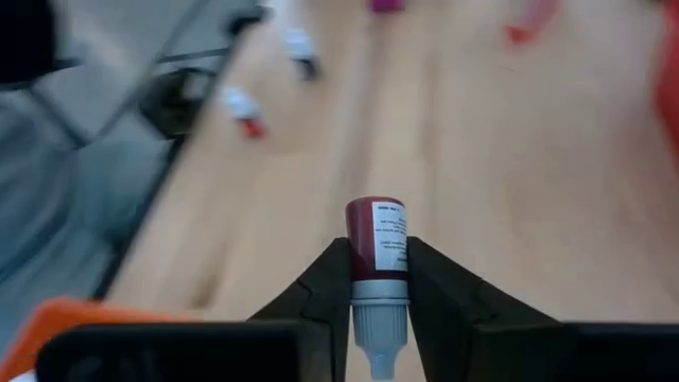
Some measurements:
### Is point column 150, row 72 more remote from the camera than the small dark red dropper bottle near column 376, row 243?
Yes.

### What's the straight distance from the small dark red dropper bottle near column 376, row 243 over to point column 276, row 98?
27.6 centimeters.

### Given 27 centimeters, is point column 648, row 248 nearer the camera than that?
Yes.

### For this image, determine the depth of point column 276, row 98.
33.7 centimeters.

### What's the z-distance of point column 417, row 287 from the camera?
8.5 centimeters.

### Pick the nearer of point column 142, row 209 and point column 23, row 145.
Point column 142, row 209.

### Checking: how far is point column 142, row 209 from point column 648, row 248?
35.9 centimeters.

### Could you estimate how far point column 634, row 47 is from the camera?
25.4 centimeters.

